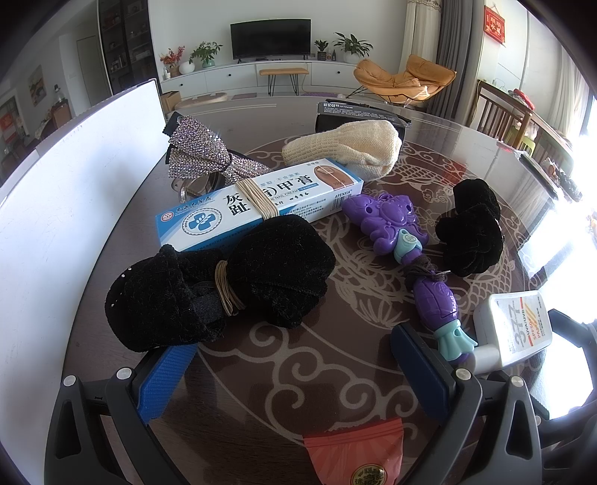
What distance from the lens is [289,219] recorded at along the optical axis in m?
0.10

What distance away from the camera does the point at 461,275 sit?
113 millimetres

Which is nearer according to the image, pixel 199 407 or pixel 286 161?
pixel 199 407

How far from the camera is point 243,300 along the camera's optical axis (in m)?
0.09

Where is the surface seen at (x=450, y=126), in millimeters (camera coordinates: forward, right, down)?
(331, 322, -270)

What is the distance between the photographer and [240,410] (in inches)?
3.23

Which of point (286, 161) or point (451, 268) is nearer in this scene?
point (451, 268)

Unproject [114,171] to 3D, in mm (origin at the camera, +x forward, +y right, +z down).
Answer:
(142, -153, -74)

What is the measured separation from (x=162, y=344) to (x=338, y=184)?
5.09 inches

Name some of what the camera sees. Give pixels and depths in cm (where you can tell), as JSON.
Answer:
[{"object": "white sunscreen bottle", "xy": [519, 325]}, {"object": "purple toy wand", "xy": [403, 243], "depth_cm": 11.6}, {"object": "rhinestone bow", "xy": [202, 153], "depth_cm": 11.1}, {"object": "red packet", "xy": [358, 455]}, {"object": "white board", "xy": [56, 224]}, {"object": "black box", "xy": [336, 112], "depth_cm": 21.0}]

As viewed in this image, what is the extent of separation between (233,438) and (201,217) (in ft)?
0.36

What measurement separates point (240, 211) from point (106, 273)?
114 millimetres

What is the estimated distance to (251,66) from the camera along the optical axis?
5.658 feet

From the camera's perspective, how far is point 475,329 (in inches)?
3.94

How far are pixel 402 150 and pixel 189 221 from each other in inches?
9.36

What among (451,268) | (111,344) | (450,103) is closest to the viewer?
(111,344)

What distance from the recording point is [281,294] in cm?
9.0

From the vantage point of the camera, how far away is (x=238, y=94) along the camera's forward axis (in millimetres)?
1965
